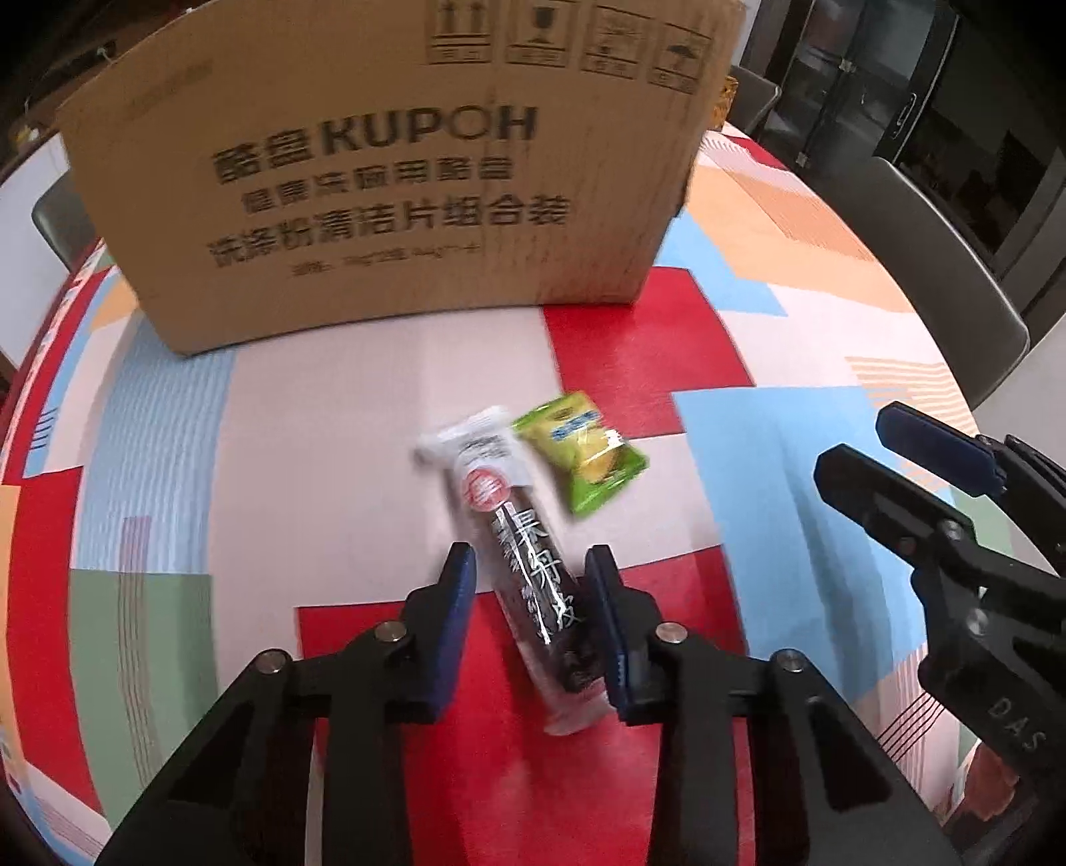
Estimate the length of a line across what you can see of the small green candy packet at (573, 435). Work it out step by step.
Real size ≈ 4.0 cm
Endpoints: (550, 400), (615, 495)
Size in pixels = √((615 - 550)² + (495 - 400)²) = 115 px
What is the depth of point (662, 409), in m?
0.16
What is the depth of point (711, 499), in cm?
14.1
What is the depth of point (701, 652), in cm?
7.0
